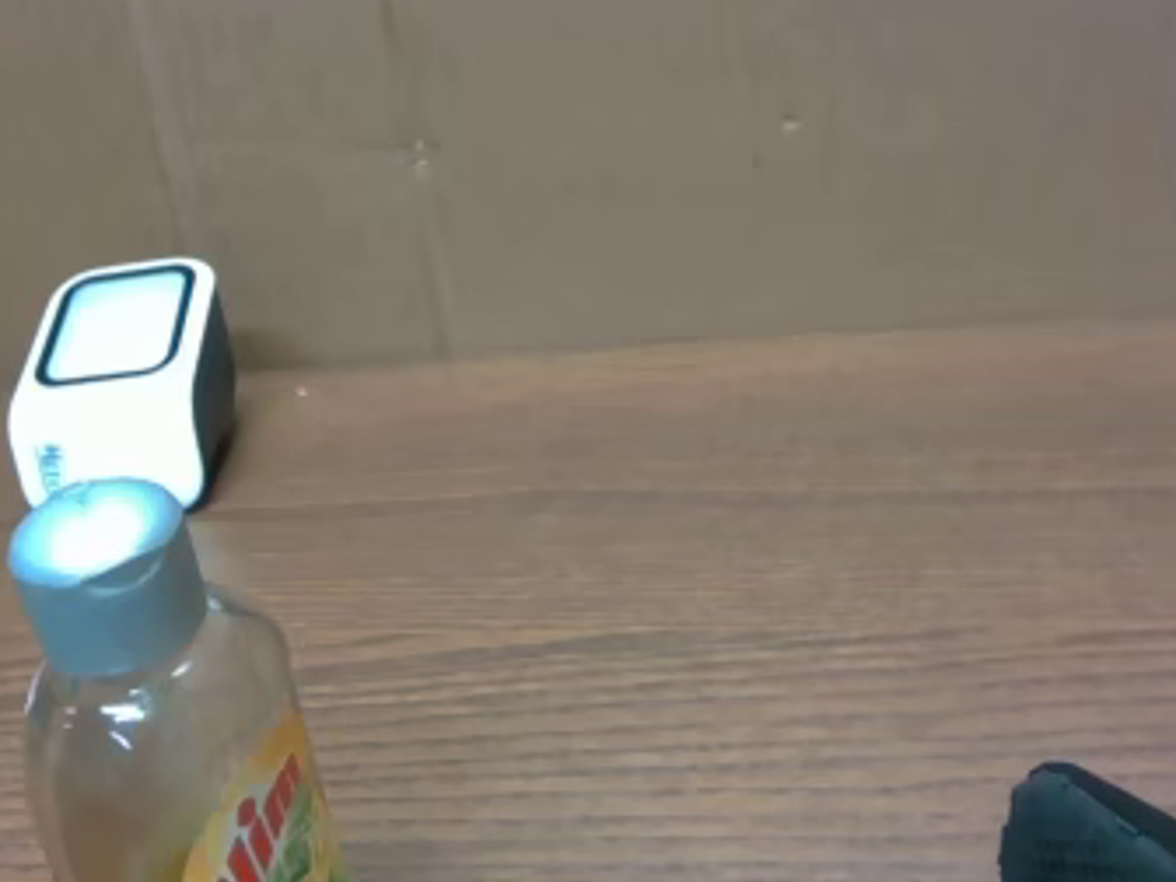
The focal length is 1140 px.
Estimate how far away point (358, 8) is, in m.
0.585
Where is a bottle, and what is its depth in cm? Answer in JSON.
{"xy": [173, 768], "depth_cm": 20.3}
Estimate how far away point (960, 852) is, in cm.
30.4
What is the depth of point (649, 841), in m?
0.324
